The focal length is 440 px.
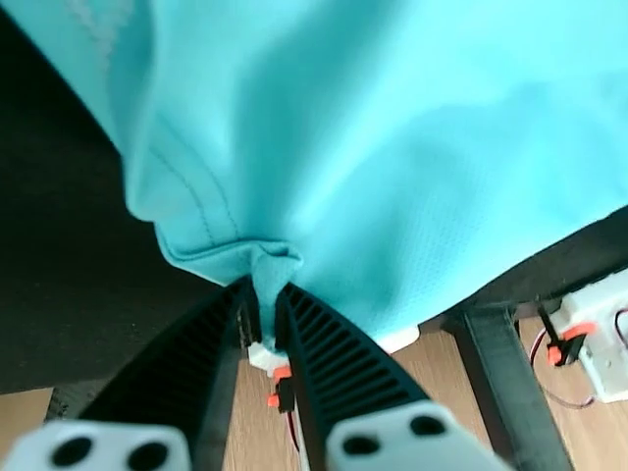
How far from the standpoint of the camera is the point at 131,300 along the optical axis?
17.5 cm

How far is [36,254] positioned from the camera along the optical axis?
0.482ft

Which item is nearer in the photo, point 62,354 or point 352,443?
point 352,443

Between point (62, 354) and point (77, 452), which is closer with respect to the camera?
point (77, 452)

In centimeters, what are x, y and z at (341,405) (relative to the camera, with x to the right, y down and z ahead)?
(0.5, 3.2, 8.6)

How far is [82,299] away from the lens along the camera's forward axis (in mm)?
168

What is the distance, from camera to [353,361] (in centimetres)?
9.7

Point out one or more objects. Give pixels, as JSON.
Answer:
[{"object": "turquoise shirt", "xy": [393, 147]}]

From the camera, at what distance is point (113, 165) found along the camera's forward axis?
12.9cm

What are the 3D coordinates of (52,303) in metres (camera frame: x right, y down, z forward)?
(-0.097, 0.024, 0.165)

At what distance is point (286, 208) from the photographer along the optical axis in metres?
0.131

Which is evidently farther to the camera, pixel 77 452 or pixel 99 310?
pixel 99 310

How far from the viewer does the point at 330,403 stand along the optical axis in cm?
8.6

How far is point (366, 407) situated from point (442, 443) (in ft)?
0.051

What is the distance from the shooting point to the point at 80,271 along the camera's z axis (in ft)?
0.515

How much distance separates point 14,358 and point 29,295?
1.58 inches
